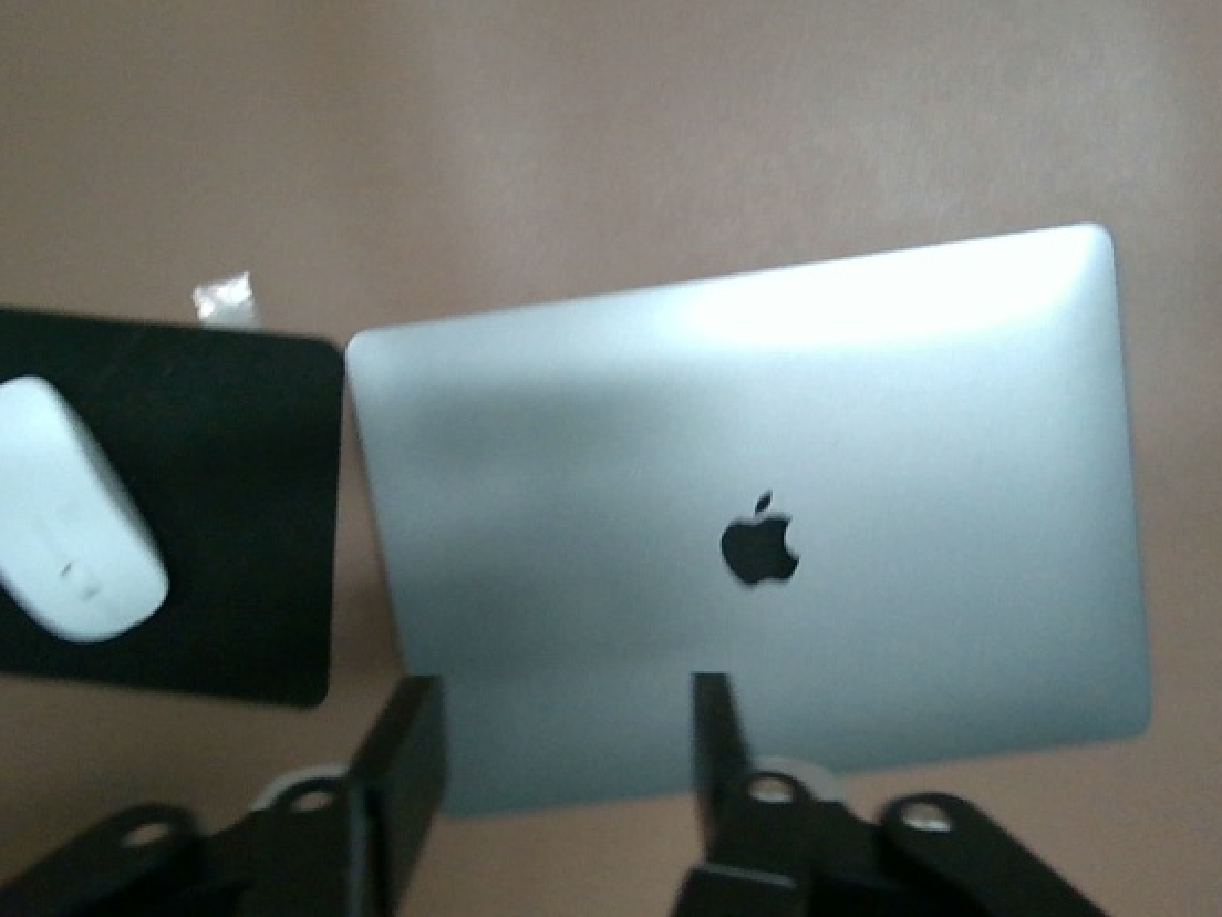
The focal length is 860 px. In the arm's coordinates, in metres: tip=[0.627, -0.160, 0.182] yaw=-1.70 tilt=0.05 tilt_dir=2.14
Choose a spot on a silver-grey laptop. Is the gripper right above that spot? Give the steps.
Silver-grey laptop: pixel (833, 486)
Spot straight below the gripper: (616, 492)
Offset right in the picture ~ 0.087 m
Offset up in the picture ~ 0.002 m
Picture right, in the arm's axes = (cos(yaw), sin(yaw)) = (cos(-1.70), sin(-1.70)) = (-0.129, -0.992)
Picture up, in the arm's axes = (-sin(yaw), cos(yaw)) = (0.992, -0.129)
Move = offset right * picture right + offset up * picture up = 0.087 * (-0.129, -0.992) + 0.002 * (0.992, -0.129) = (-0.009, -0.087) m
Goal = tip + move = (0.627, -0.160) + (-0.009, -0.087) = (0.618, -0.247) m
Distance to move = sqrt((-0.009)**2 + (-0.087)**2) = 0.087 m
Lined up (within 0.02 m)? 0.087 >= 0.02, so no
